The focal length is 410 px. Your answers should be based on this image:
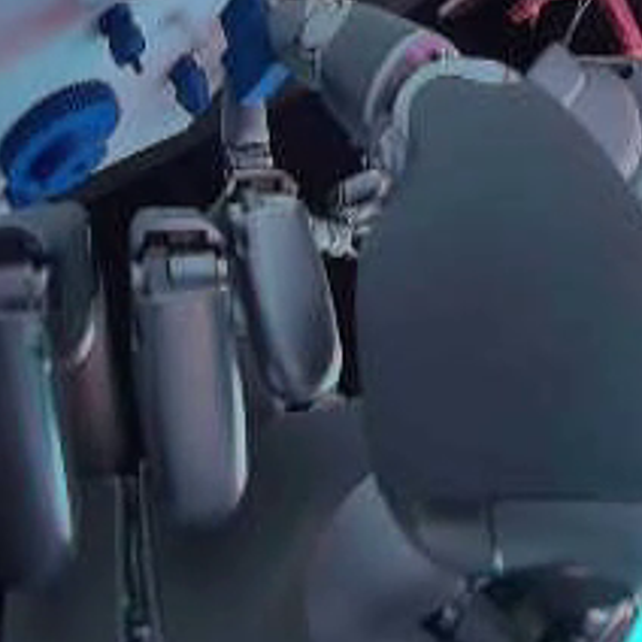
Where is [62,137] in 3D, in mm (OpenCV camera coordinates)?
(-115, -57, 151)

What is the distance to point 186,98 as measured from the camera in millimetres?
204

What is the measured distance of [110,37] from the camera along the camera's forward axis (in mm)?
123

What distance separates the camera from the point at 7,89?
0.364ft

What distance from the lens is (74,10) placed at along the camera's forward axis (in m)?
0.10

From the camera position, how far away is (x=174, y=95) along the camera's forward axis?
0.24m

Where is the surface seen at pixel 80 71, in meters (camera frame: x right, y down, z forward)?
(-0.102, -0.076, 0.138)

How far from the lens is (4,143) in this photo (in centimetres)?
13.9

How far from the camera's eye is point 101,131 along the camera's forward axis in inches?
6.65

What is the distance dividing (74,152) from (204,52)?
0.316ft

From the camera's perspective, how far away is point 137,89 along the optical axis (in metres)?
0.19

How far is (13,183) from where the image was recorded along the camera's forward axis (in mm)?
151

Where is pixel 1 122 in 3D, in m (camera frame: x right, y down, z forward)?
(-0.128, -0.052, 0.125)
